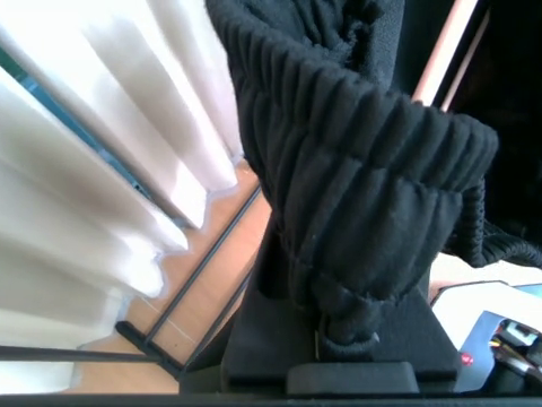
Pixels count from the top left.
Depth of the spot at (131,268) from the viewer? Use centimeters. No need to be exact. Estimated at 113 centimeters.
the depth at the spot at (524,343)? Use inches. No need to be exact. 37 inches from the camera.
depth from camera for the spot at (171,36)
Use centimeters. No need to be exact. 86 centimeters or so.
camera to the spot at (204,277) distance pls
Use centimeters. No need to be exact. The camera is 130 centimeters from the spot at (204,277).
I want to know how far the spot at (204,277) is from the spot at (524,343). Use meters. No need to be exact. Estimated: 0.98 meters.
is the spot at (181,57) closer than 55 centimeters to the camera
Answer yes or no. No.
